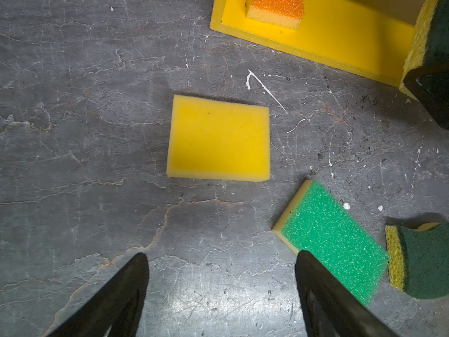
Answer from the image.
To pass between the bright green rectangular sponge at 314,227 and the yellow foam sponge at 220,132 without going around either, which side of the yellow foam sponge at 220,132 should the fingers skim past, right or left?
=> Right
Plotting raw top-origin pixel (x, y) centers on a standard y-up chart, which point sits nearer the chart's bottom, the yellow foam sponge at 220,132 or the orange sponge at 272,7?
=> The orange sponge
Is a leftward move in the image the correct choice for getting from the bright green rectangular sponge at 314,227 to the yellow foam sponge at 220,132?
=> Yes
